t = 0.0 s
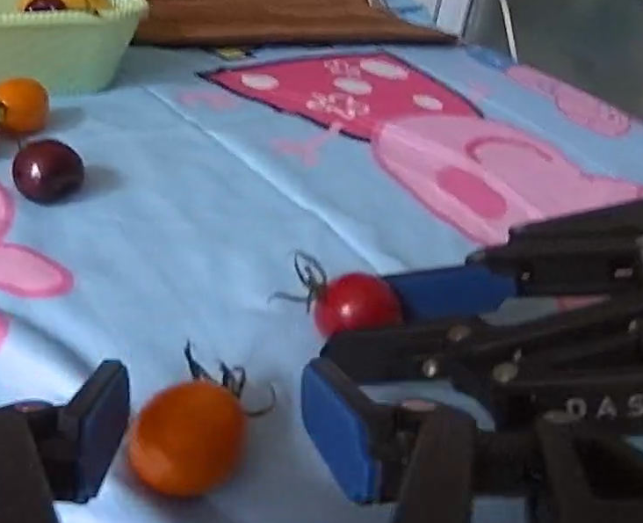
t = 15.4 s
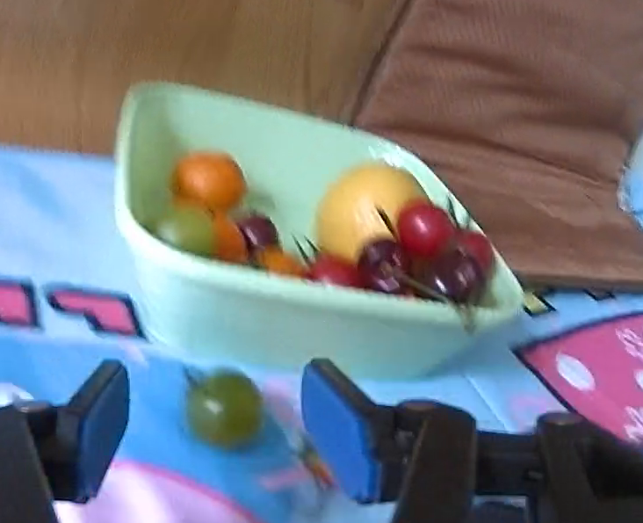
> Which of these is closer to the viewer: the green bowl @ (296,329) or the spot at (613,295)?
I'd say the green bowl @ (296,329).
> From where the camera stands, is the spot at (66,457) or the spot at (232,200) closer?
The spot at (66,457) is the nearer one.
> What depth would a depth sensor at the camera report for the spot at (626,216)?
24.6 inches from the camera.
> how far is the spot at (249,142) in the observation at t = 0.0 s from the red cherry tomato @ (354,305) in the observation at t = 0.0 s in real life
Somewhere around 6.3 inches.
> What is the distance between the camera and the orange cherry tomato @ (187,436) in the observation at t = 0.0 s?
6.1 inches.
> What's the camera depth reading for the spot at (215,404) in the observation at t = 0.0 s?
Maybe 6.4 inches.
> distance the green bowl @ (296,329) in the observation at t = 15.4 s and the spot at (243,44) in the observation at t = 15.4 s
That's roughly 9.4 inches.
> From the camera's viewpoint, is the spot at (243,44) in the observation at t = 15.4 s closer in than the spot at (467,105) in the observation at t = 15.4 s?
yes
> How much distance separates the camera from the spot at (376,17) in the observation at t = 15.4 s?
Close to 17.0 inches.
